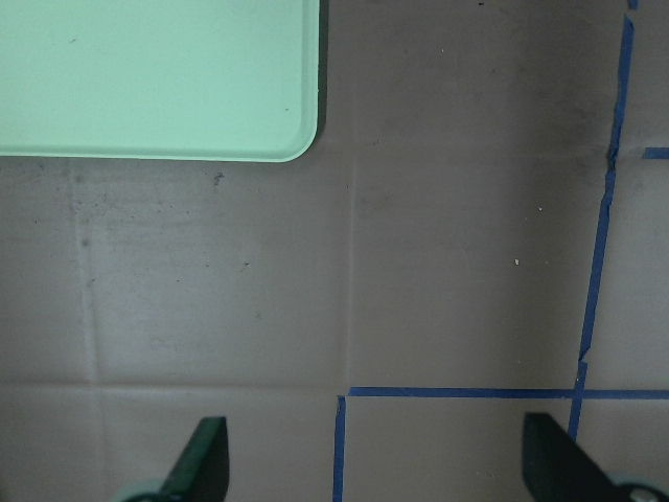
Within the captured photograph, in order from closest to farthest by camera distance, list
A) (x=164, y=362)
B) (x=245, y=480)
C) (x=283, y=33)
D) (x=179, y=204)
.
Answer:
(x=283, y=33), (x=179, y=204), (x=164, y=362), (x=245, y=480)

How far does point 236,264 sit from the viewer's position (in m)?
0.453

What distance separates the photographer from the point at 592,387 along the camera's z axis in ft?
1.594

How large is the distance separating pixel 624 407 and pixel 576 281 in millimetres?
149

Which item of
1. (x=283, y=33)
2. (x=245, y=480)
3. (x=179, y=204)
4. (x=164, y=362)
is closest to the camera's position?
(x=283, y=33)

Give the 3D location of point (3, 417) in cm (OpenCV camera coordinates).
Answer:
(-34.3, 17.3, 48.8)

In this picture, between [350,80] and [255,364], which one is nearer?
[350,80]

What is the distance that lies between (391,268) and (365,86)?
0.543ft

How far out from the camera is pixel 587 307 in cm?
46.7

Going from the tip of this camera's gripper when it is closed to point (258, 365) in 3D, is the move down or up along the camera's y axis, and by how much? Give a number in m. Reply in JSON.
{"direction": "down", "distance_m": 0.056}

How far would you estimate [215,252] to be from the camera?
1.477 ft

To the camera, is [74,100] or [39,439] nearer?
[74,100]

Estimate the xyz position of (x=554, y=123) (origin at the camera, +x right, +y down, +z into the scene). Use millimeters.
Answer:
(189, -110, 428)

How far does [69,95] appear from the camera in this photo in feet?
1.365

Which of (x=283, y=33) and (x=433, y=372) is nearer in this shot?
(x=283, y=33)

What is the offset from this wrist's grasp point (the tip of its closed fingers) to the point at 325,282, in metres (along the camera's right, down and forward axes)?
(-0.025, -0.027, 0.298)

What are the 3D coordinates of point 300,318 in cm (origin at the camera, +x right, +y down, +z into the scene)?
(-3.9, 6.8, 46.5)

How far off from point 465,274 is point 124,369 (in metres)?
0.345

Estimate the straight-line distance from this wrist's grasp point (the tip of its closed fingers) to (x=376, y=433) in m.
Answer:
0.360

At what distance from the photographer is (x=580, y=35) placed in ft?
1.351

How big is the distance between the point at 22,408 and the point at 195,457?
18.75 inches

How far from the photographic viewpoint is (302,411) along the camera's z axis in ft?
1.599

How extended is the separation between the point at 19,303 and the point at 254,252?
0.763ft

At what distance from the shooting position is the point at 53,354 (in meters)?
0.472

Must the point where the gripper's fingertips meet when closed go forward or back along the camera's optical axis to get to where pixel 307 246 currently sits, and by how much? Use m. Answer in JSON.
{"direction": "forward", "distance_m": 0.290}

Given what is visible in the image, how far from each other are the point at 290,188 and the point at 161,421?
0.271 metres

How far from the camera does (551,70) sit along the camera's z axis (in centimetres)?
41.8
